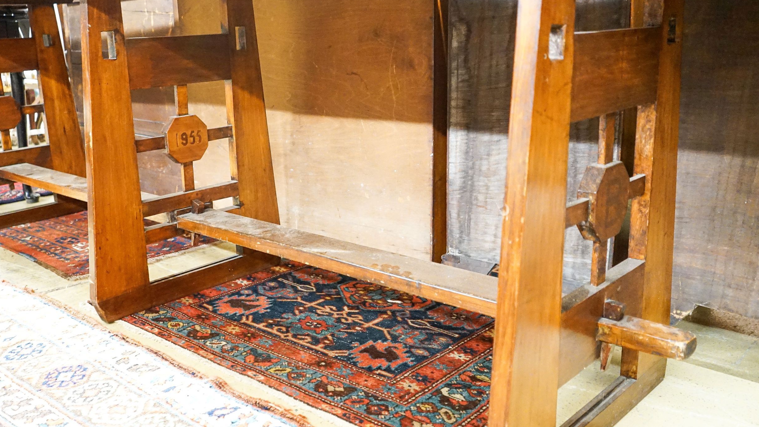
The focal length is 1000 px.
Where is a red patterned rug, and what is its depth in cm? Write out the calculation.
Pixel: (347, 353)
Endpoints: (126, 319), (487, 395)
Size in the image = √((487 − 126)² + (395 − 319)²) = 369 px
Actual size ≈ 62.0 cm
Distance from the camera = focal length × actual size ÷ size in the image = 1000 × 62.0 ÷ 369 = 168.0 cm
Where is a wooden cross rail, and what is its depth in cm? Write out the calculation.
Pixel: (457, 284)
Endpoints: (177, 220), (692, 343)
Size in the image = √((692 − 177)² + (343 − 220)²) = 529 px
Actual size ≈ 78.5 cm
Distance from the camera = focal length × actual size ÷ size in the image = 1000 × 78.5 ÷ 529 = 148.4 cm
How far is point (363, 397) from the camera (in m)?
1.510
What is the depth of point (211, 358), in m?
1.661
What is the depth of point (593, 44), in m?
1.247
